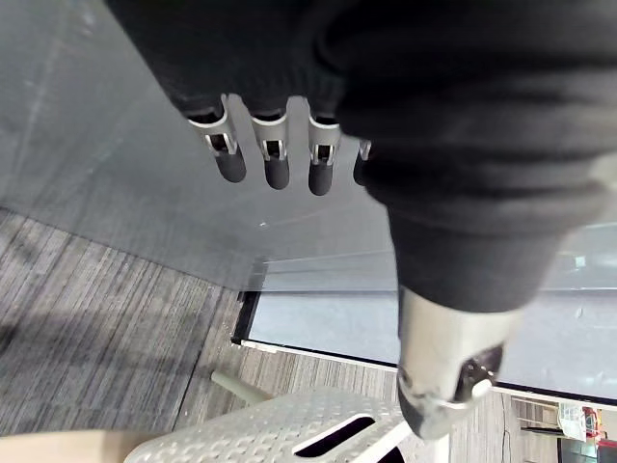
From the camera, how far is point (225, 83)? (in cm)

7.3

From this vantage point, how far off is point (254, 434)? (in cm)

25.8

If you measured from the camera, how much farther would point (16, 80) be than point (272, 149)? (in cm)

4.0

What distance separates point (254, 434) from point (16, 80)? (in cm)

32.9

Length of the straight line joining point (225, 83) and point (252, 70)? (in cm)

1.0

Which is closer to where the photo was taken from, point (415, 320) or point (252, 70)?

point (252, 70)

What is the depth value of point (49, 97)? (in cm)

21.2

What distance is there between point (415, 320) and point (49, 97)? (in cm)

28.7

